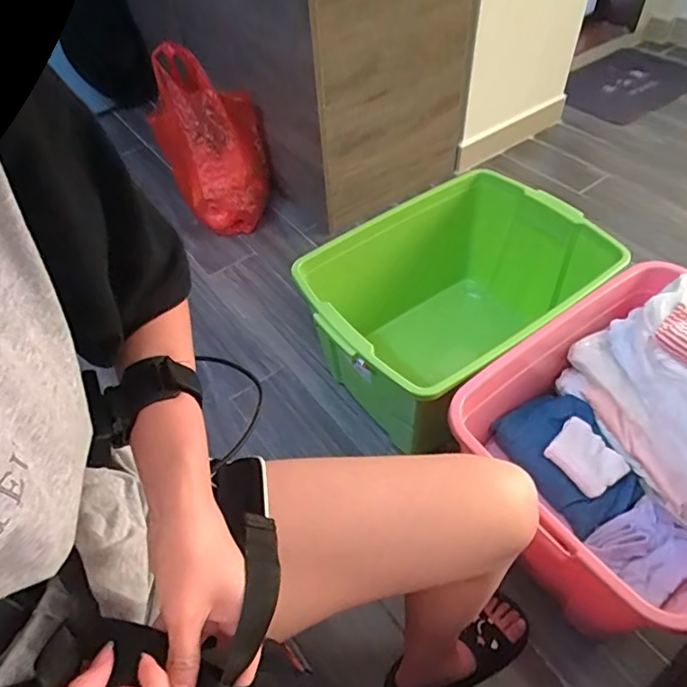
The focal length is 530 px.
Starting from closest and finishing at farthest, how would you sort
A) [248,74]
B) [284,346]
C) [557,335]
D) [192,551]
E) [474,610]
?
[192,551] → [474,610] → [557,335] → [284,346] → [248,74]

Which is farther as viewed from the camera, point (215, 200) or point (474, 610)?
point (215, 200)

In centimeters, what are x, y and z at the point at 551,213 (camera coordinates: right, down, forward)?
(42.6, -26.7, 107.9)

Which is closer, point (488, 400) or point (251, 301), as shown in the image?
point (488, 400)

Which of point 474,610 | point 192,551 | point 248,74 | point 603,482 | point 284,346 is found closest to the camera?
point 192,551

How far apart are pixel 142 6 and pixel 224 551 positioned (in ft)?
6.233

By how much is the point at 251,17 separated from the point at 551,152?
1.028 meters

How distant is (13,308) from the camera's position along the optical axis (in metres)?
0.258

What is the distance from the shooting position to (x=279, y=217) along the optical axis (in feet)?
5.154

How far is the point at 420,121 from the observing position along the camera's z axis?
1.461 m

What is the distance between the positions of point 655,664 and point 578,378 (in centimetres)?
44.7

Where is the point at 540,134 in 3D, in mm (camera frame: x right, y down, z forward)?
(664, -704, 1774)

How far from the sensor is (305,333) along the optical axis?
4.191 feet

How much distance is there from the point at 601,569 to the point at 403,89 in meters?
1.208

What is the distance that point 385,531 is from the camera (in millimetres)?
464

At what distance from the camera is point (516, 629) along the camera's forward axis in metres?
0.820

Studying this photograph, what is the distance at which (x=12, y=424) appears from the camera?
23.8 cm

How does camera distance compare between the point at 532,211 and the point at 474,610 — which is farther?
the point at 532,211

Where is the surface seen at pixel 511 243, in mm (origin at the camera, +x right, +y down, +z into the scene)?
(384, -228, 1203)

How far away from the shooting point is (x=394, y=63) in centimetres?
131.5

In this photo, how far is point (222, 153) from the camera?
4.614ft

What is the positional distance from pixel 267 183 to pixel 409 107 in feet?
1.529

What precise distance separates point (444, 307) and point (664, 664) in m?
0.860
